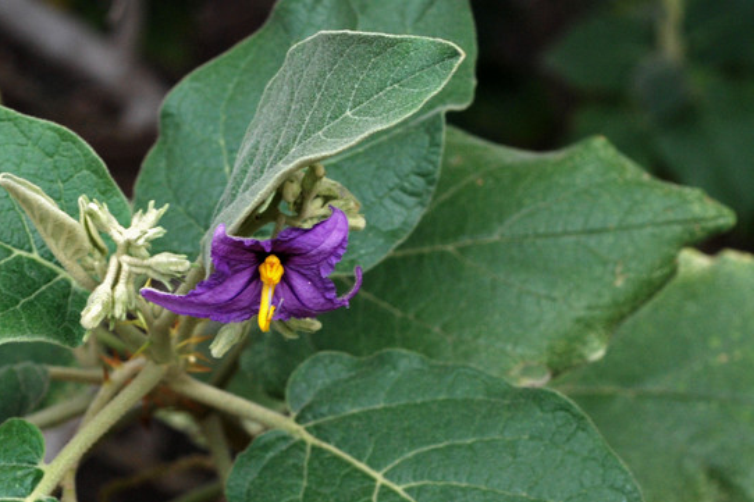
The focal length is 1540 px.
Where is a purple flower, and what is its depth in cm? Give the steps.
Pixel: (267, 276)
Opposite edges: (145, 298), (359, 267)
Size in the image = sqrt((359 - 145)^2 + (298 - 267)^2) = 216 px
True size: about 3.5 cm
Distance from the camera = focal length * true size / size in the image = 1540 * 3.5 / 216 = 25.0 cm
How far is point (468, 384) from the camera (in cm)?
28.3
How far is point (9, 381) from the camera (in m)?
0.31
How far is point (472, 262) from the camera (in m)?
0.33
